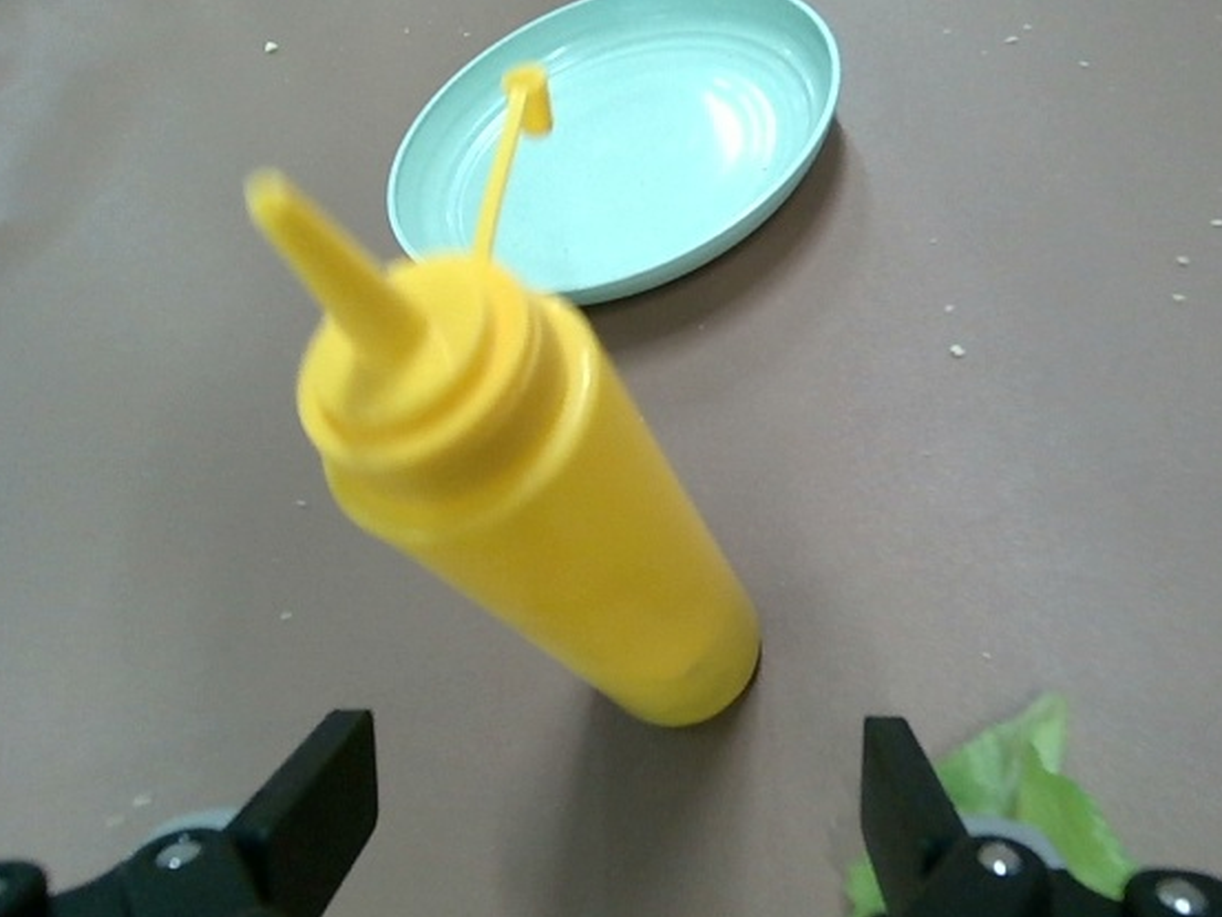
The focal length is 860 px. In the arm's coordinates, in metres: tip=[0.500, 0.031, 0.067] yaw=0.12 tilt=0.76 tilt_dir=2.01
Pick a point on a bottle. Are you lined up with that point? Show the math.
Bottle: at (549, 513)
Spot straight below the gripper: (720, 803)
Offset right in the picture ≈ 0.005 m (measured in the arm's xy plane; from this camera angle, the point appears left of the landing spot)
Offset up in the picture ≈ 0.022 m
Picture right, in the arm's axes = (cos(yaw), sin(yaw)) = (cos(0.12), sin(0.12)) = (0.993, 0.120)
Picture up, in the arm's axes = (-sin(yaw), cos(yaw)) = (-0.120, 0.993)
Move = offset right × picture right + offset up × picture up = 0.005 × (0.993, 0.120) + 0.022 × (-0.120, 0.993) = (0.002, 0.022) m
Target = tip + move = (0.500, 0.031) + (0.002, 0.022) = (0.502, 0.053) m
Distance to move = √(0.002² + 0.022²) = 0.022 m
Lined up (within 0.02 m)? 0.022 ≥ 0.02, so no
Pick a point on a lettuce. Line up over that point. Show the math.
Lettuce: at (1033, 798)
Spot straight below the gripper: (720, 803)
Offset right in the picture ≈ 0.076 m
Offset up in the picture ≈ -0.006 m
Picture right, in the arm's axes = (cos(yaw), sin(yaw)) = (cos(0.12), sin(0.12)) = (0.993, 0.120)
Picture up, in the arm's axes = (-sin(yaw), cos(yaw)) = (-0.120, 0.993)
Move = offset right × picture right + offset up × picture up = 0.076 × (0.993, 0.120) + (-0.006) × (-0.120, 0.993) = (0.076, 0.003) m
Target = tip + move = (0.500, 0.031) + (0.076, 0.003) = (0.576, 0.034) m
Distance to move = √(0.076² + 0.003²) = 0.076 m
Lined up before the move (within 0.02 m)? 0.076 ≥ 0.02, so no
